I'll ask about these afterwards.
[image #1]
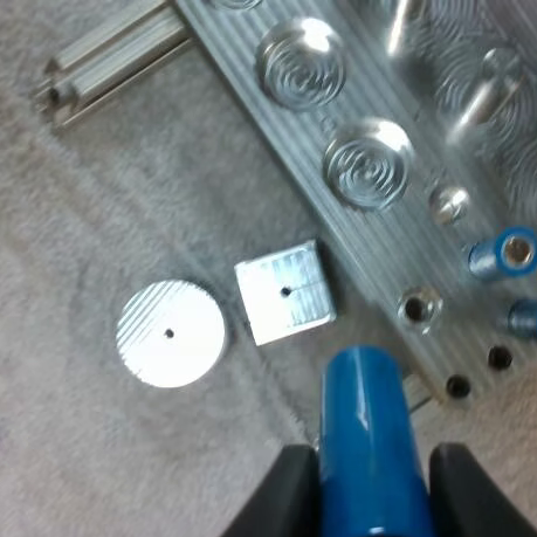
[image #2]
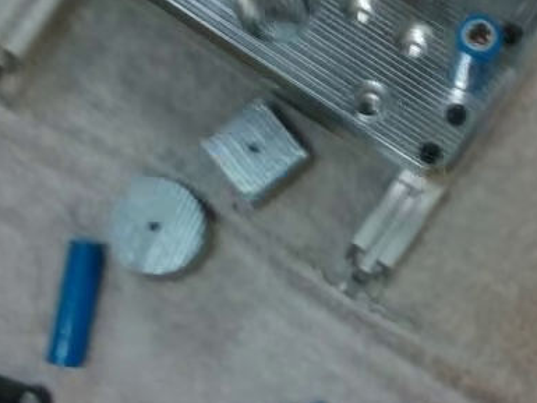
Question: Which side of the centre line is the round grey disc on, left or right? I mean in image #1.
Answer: left

